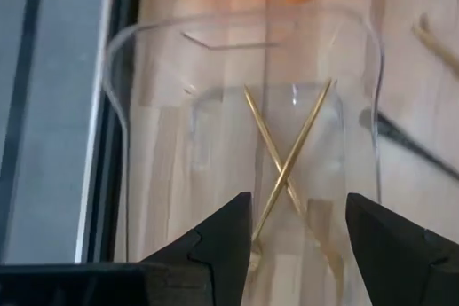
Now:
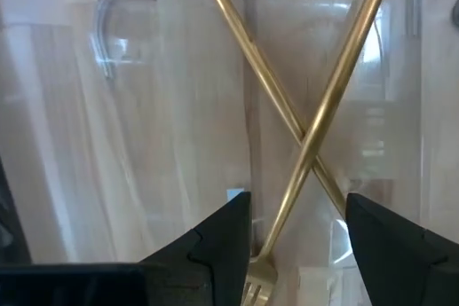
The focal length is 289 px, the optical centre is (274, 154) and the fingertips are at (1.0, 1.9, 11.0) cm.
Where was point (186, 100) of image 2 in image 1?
[227, 148]
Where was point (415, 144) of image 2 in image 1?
[342, 182]
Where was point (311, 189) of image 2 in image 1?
[284, 201]
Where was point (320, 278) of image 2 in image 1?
[289, 262]
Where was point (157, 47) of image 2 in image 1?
[219, 120]
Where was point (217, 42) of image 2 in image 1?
[247, 121]
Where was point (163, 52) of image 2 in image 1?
[221, 124]
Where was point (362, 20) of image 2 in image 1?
[311, 116]
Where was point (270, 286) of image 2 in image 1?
[257, 260]
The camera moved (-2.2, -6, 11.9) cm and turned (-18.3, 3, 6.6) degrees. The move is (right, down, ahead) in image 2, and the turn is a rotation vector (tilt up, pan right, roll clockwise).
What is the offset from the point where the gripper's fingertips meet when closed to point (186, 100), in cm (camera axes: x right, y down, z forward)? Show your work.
In image 1: (227, 148)
Lens distortion: small
With the camera's turn undone = (227, 148) rotated by (18.3, -3, -6.6) degrees = (202, 58)
Disparity in y = 58 - 100 = -42 px
Pixels from centre = 58 - 154 = -96 px
Depth = (focal length * move down - pixels from centre * move ahead) / disparity = (289 * (-6) - (-96) * 11.9) / (-42) = (-1734 - (-1142.4)) / (-42) = -591.6 / (-42) = 14.1 cm
Right of the camera = (x - centre x) * depth / focal length = (186 - 274) * 14.1 / 289 = -4.3 cm
Down from the camera = (y - centre y) * depth / focal length = (100 - 154) * 14.1 / 289 = -2.6 cm
From the fingertips = (right, down, depth) - fingertips = (-4.3, -2.6, 14.1) - (1.0, 1.9, 11.0) = (-5.3, -4.5, 3.1) cm
Would closing now pinch that exact spot? no
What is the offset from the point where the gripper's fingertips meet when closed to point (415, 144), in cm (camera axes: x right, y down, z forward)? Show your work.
In image 1: (342, 182)
Lens distortion: small
With the camera's turn undone = (342, 182) rotated by (18.3, -3, -6.6) degrees = (325, 82)
Disparity in x = 325 - 415 = -90 px
Pixels from centre = 325 - 274 = 51 px
Depth = (focal length * move right - pixels from centre * move ahead) / disparity = (289 * (-2.2) - 51 * 11.9) / (-90) = (-635.8 - 606.9) / (-90) = -1242.7 / (-90) = 13.8 cm
Right of the camera = (x - centre x) * depth / focal length = (415 - 274) * 13.8 / 289 = 6.7 cm
Down from the camera = (y - centre y) * depth / focal length = (144 - 154) * 13.8 / 289 = -0.5 cm
From the fingertips = (right, down, depth) - fingertips = (6.7, -0.5, 13.8) - (1.0, 1.9, 11.0) = (5.7, -2.4, 2.8) cm
Would closing now pinch that exact spot? no
